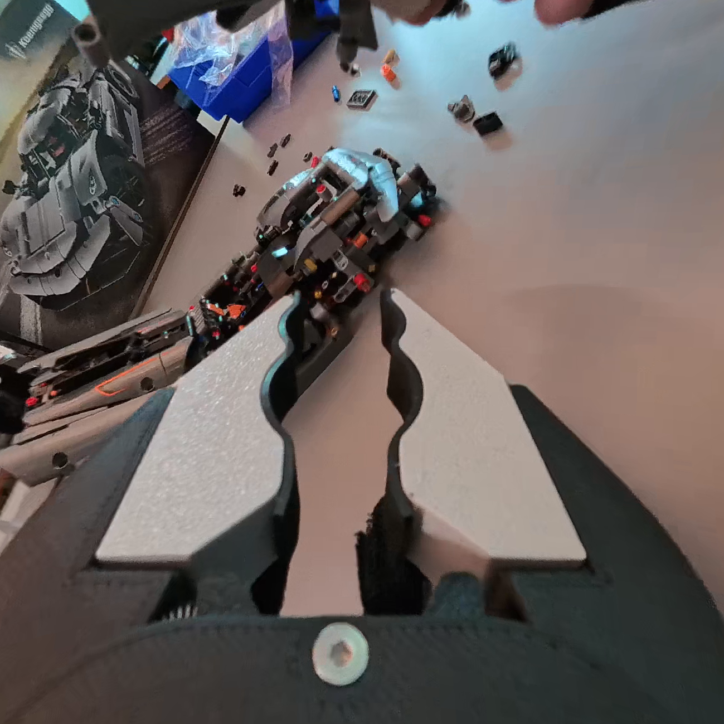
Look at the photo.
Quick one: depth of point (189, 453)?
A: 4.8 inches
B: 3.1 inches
B
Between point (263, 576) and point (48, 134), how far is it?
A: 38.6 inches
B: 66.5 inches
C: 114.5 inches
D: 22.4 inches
D
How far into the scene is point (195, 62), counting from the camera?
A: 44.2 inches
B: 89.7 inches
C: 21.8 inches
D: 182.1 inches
C
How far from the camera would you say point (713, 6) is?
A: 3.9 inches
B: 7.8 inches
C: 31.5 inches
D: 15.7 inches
B
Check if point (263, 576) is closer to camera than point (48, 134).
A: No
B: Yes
B
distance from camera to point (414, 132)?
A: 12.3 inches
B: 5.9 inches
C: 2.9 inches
A
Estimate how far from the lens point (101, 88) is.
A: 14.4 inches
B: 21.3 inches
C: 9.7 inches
B
